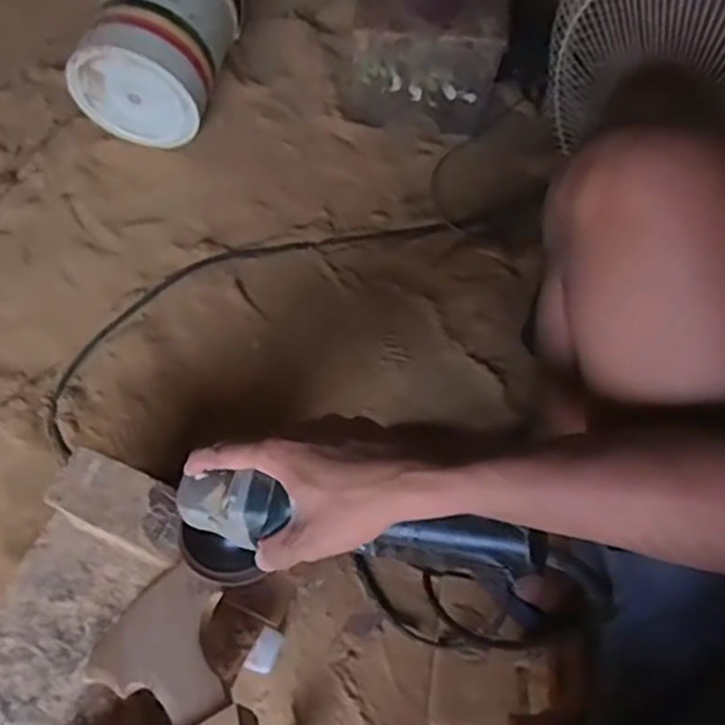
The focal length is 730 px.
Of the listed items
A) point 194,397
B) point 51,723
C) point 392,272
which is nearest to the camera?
point 51,723

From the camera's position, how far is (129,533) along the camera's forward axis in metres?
0.61

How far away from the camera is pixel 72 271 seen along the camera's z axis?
91.2 cm

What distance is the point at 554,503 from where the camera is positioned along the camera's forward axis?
1.351ft

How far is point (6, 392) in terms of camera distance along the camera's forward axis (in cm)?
82.8

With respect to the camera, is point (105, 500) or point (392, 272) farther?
point (392, 272)

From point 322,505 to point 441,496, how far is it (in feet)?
0.24

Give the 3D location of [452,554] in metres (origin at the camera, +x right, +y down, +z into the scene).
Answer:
(0.056, 0.125, 0.469)

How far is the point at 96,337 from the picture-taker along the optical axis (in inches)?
34.55

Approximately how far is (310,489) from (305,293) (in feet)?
1.74

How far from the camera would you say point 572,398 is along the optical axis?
51.6 cm

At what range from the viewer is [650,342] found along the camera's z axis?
43.6cm

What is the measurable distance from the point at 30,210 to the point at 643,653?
871mm

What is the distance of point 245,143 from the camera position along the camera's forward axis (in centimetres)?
103.4

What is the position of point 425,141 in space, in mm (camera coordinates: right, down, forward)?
(86, -315, 1068)

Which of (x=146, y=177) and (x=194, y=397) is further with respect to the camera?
(x=146, y=177)

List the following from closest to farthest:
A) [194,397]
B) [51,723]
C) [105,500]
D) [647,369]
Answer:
[647,369] < [51,723] < [105,500] < [194,397]

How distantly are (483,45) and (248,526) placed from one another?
71.1 cm

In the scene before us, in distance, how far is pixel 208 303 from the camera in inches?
35.97

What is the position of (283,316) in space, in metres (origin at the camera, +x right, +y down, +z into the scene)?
(-0.104, -0.057, 0.923)

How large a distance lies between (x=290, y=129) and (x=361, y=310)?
1.019 feet

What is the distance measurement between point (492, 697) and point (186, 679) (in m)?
0.35

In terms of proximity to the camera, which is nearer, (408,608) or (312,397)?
(408,608)
